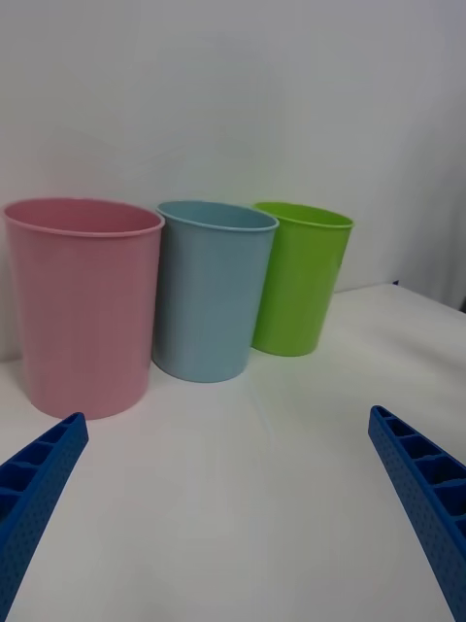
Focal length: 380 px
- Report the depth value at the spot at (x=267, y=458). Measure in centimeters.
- 42.2 cm.
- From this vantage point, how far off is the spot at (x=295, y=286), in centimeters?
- 58.1 cm or so.
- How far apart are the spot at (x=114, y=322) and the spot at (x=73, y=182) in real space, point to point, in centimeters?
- roughly 21.1 cm
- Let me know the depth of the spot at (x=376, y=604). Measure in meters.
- Roughly 0.298 m from the viewpoint.
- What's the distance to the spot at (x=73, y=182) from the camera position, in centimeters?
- It's 48.7 cm away.
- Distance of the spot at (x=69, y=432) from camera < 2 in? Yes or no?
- no
